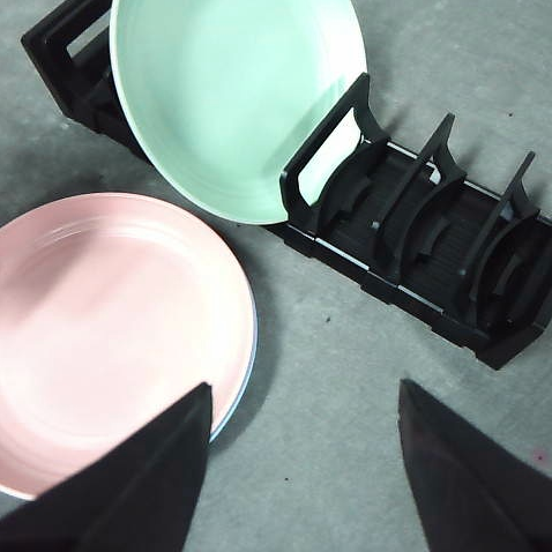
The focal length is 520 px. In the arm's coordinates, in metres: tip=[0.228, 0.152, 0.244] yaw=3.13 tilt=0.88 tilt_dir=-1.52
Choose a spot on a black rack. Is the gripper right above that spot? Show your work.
Black rack: pixel (469, 258)
Spot straight below the gripper: (323, 501)
Gap right in the picture ≈ 0.087 m
Gap up in the picture ≈ 0.122 m
Picture right, in the arm's axes = (cos(yaw), sin(yaw)) = (cos(3.13), sin(3.13)) = (-1.000, 0.012)
Picture up, in the arm's axes = (-sin(yaw), cos(yaw)) = (-0.012, -1.000)
Move = gap right × picture right + gap up × picture up = 0.087 × (-1.000, 0.012) + 0.122 × (-0.012, -1.000) = (-0.088, -0.121) m
Goal = tip + move = (0.228, 0.152) + (-0.088, -0.121) = (0.140, 0.031) m
Length of the move = √((-0.088)² + (-0.121)²) = 0.150 m
Lined up (within 0.02 m)? 0.150 ≥ 0.02, so no
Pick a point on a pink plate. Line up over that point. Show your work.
Pink plate: pixel (117, 306)
Spot straight below the gripper: (323, 501)
Gap right in the picture ≈ -0.143 m
Gap up in the picture ≈ 0.122 m
Picture right, in the arm's axes = (cos(yaw), sin(yaw)) = (cos(3.13), sin(3.13)) = (-1.000, 0.012)
Picture up, in the arm's axes = (-sin(yaw), cos(yaw)) = (-0.012, -1.000)
Move = gap right × picture right + gap up × picture up = -0.143 × (-1.000, 0.012) + 0.122 × (-0.012, -1.000) = (0.142, -0.124) m
Goal = tip + move = (0.228, 0.152) + (0.142, -0.124) = (0.370, 0.028) m
Length of the move = √(0.142² + (-0.124)²) = 0.189 m
Already lined up (within 0.02 m)? 0.189 ≥ 0.02, so no
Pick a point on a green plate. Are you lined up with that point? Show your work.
Green plate: pixel (228, 81)
Spot straight below the gripper: (323, 501)
Gap right in the picture ≈ -0.062 m
Gap up in the picture ≈ 0.254 m
Picture right, in the arm's axes = (cos(yaw), sin(yaw)) = (cos(3.13), sin(3.13)) = (-1.000, 0.012)
Picture up, in the arm's axes = (-sin(yaw), cos(yaw)) = (-0.012, -1.000)
Move = gap right × picture right + gap up × picture up = -0.062 × (-1.000, 0.012) + 0.254 × (-0.012, -1.000) = (0.059, -0.255) m
Goal = tip + move = (0.228, 0.152) + (0.059, -0.255) = (0.287, -0.103) m
Length of the move = √(0.059² + (-0.255)²) = 0.262 m
Lined up (within 0.02 m)? 0.262 ≥ 0.02, so no
